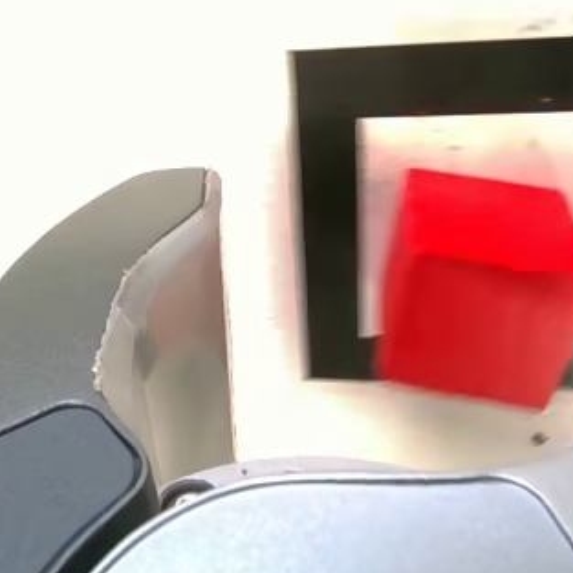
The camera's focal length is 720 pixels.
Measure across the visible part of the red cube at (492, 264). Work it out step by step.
Actual span ≈ 5.6 cm
Endpoints: (470, 396), (507, 180)
Apparent span = √((507 − 470)² + (396 − 180)²) = 219 px
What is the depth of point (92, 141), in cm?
20.1
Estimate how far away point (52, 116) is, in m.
0.199
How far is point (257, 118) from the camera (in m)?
0.188
